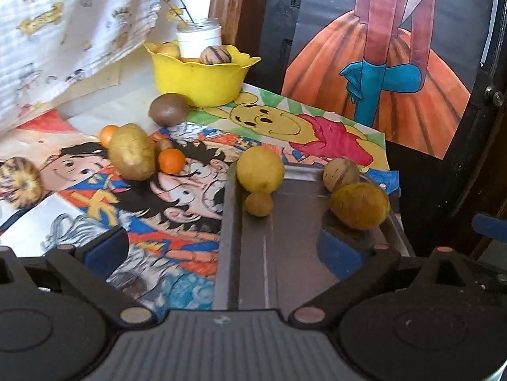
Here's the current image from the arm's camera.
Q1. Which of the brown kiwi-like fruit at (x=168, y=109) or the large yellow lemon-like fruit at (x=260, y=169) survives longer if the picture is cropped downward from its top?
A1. the large yellow lemon-like fruit

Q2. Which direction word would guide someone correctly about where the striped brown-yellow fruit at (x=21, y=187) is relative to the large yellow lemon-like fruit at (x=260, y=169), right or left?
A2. left

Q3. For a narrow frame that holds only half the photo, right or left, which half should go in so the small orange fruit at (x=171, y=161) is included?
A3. left

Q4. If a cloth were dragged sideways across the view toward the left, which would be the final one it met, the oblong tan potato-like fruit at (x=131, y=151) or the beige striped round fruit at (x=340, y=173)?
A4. the oblong tan potato-like fruit

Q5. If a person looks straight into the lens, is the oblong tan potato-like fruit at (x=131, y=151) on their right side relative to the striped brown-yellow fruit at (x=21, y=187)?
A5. no

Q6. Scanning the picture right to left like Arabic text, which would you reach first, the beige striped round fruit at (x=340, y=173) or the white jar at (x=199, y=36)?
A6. the beige striped round fruit

